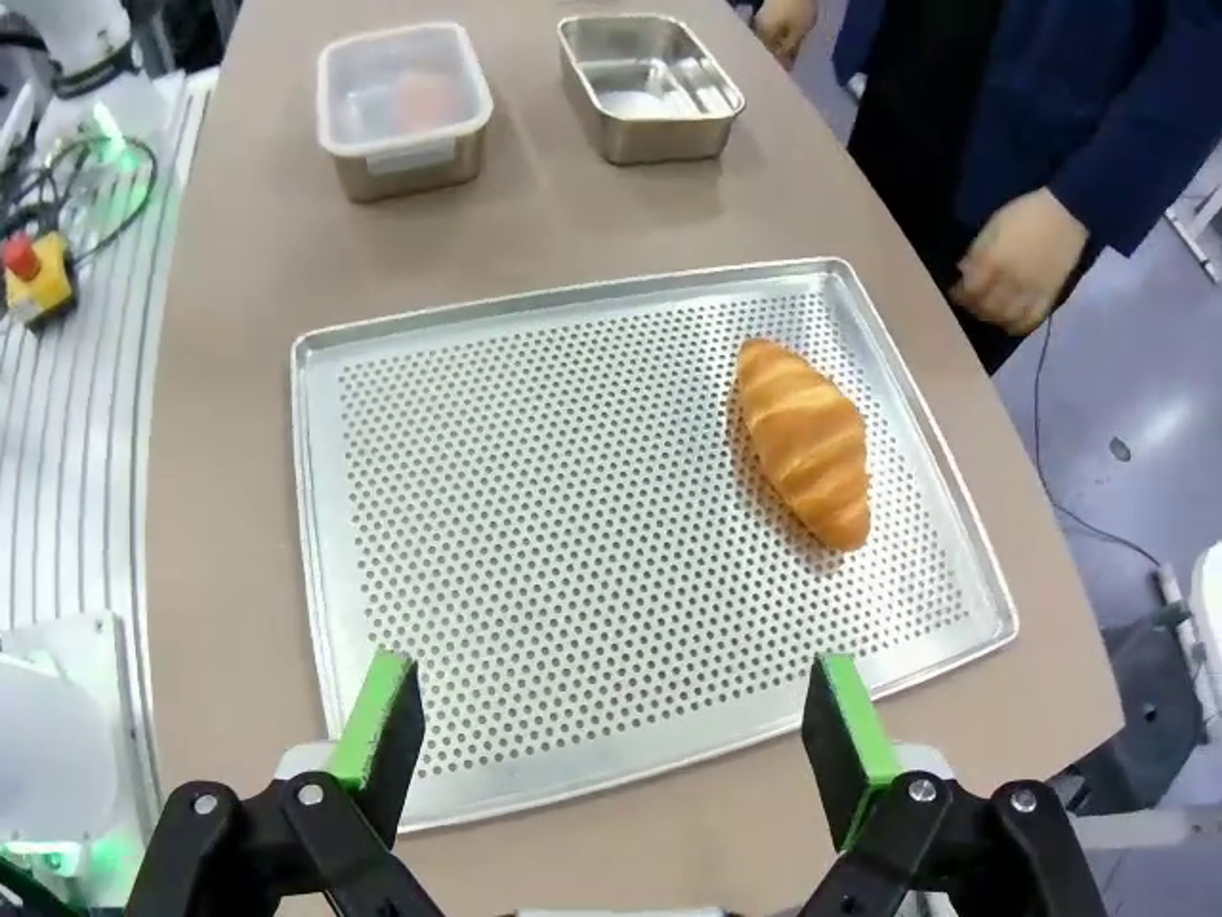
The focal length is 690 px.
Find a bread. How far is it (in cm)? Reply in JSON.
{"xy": [802, 440], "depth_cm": 38.2}
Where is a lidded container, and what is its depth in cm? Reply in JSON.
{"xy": [403, 106], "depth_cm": 49.4}
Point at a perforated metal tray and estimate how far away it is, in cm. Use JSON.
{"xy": [537, 554], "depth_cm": 38.1}
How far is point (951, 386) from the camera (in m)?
0.470
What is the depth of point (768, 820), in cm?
33.2
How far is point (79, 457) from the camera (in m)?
0.512
